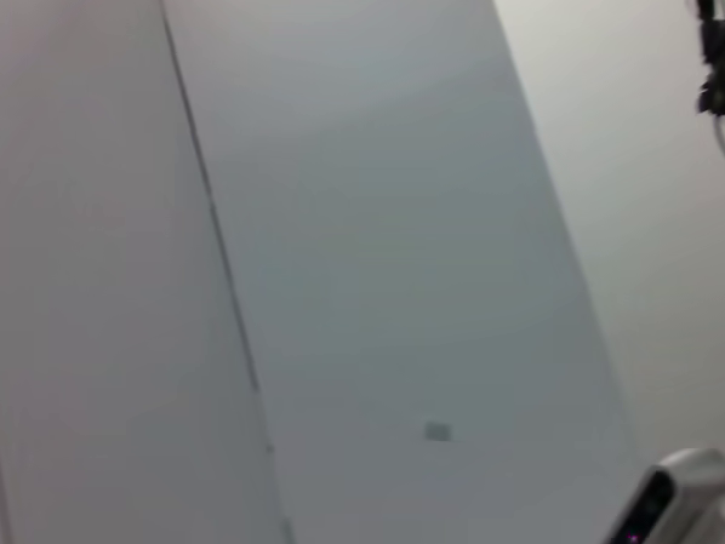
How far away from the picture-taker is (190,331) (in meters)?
0.794

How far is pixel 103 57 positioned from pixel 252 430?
451 mm

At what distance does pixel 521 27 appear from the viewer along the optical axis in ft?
7.356

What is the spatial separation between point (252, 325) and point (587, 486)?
0.423 m

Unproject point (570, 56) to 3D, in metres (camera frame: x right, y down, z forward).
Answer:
(0.608, -0.633, 2.189)

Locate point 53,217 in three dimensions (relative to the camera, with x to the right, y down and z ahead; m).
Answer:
(-0.267, -0.047, 0.639)

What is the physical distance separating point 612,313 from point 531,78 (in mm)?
741

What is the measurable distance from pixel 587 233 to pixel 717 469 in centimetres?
178.5

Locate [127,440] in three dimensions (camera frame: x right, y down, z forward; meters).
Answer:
(-0.202, 0.146, 0.639)

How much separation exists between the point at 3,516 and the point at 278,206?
0.509m

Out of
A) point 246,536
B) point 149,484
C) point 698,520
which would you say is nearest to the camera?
point 698,520

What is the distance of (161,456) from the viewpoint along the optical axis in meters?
0.678

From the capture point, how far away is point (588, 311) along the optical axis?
0.806 meters

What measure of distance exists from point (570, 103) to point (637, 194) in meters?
0.330

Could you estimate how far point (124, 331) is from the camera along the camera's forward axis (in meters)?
0.681

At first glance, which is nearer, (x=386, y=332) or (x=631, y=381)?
(x=386, y=332)

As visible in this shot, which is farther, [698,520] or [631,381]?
[631,381]

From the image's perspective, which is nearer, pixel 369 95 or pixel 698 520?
pixel 698 520

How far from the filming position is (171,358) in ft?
2.440

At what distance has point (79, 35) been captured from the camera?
2.544ft

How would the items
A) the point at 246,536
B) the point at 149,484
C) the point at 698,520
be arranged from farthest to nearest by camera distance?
the point at 246,536
the point at 149,484
the point at 698,520

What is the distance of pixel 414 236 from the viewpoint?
2.845 feet

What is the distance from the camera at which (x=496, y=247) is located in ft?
2.754
